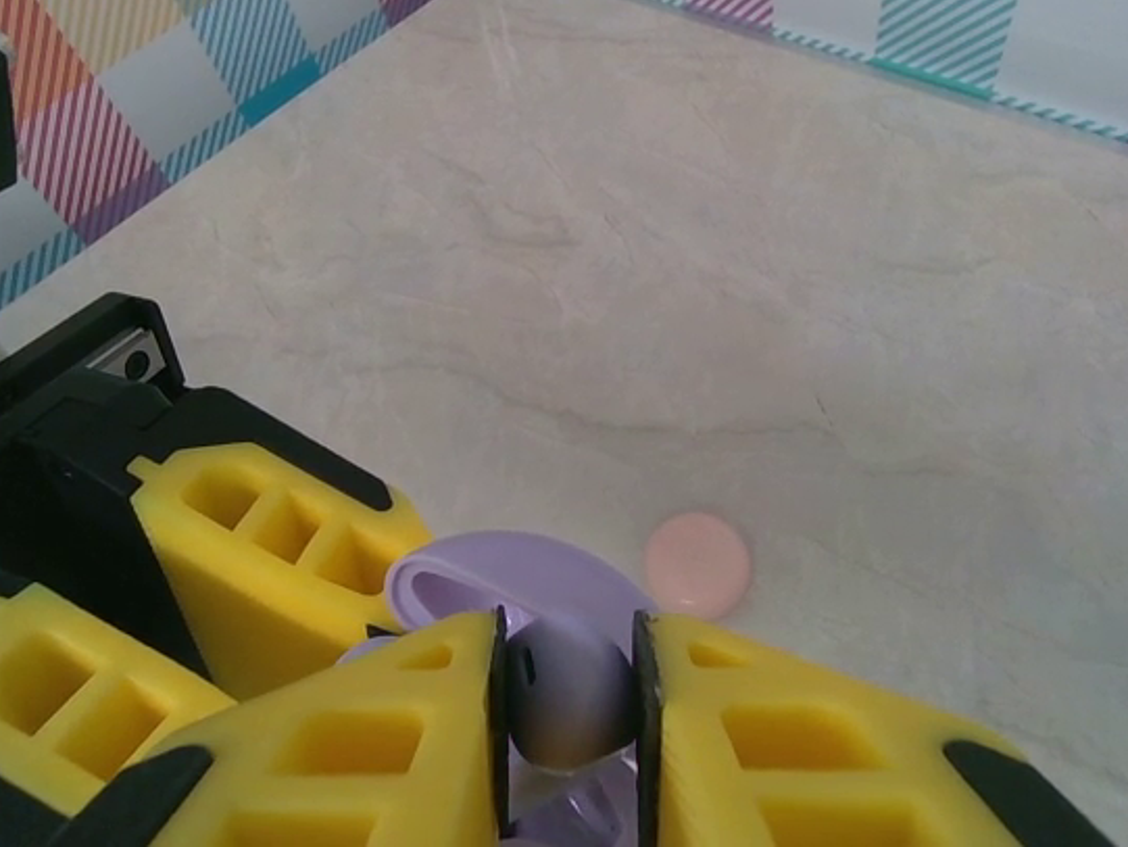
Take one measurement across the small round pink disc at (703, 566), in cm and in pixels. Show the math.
True size ~ 4.9 cm
Edges: (643, 566), (751, 566)
Apparent size = 751 - 643 = 108 px
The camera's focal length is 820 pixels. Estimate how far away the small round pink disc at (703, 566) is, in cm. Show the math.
Distance = focal length * true size / apparent size = 820 * 4.9 / 108 = 37.2 cm
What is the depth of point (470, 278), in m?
0.527
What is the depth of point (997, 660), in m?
0.339
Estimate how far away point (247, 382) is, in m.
0.509
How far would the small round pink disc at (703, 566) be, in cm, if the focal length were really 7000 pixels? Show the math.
Distance = focal length * true size / apparent size = 7000 * 4.9 / 108 = 317.6 cm
